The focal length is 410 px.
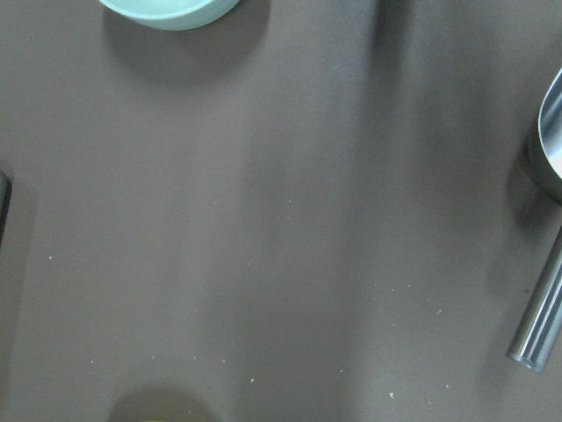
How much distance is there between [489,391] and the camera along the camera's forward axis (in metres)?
0.265

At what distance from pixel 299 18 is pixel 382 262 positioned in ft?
0.613

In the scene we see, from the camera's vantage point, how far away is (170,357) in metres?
0.302

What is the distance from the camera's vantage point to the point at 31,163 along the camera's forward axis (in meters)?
0.329

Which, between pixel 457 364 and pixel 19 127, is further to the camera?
pixel 19 127

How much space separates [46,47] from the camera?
1.091 ft

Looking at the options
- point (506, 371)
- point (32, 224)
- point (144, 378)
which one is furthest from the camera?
point (32, 224)

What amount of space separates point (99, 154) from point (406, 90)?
0.236 m

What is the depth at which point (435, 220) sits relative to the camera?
27.6 centimetres

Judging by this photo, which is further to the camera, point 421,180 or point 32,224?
point 32,224

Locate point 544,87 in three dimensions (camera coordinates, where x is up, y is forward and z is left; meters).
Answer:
(0.081, 0.269, -0.175)

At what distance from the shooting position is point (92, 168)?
1.051 ft

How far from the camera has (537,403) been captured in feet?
0.854

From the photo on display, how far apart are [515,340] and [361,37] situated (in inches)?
8.60

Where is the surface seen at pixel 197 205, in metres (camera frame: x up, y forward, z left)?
(0.003, 0.305, 0.064)

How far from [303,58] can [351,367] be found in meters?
0.223

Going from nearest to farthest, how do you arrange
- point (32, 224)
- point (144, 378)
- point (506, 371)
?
point (506, 371) → point (144, 378) → point (32, 224)

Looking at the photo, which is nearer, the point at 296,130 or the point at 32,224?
the point at 296,130

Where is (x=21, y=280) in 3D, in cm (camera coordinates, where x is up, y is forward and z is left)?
(-5.7, 32.6, 20.9)

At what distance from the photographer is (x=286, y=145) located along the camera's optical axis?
29.6cm

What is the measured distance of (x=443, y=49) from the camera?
28.1 centimetres

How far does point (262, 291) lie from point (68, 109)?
213 millimetres

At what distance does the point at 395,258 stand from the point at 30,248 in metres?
0.284
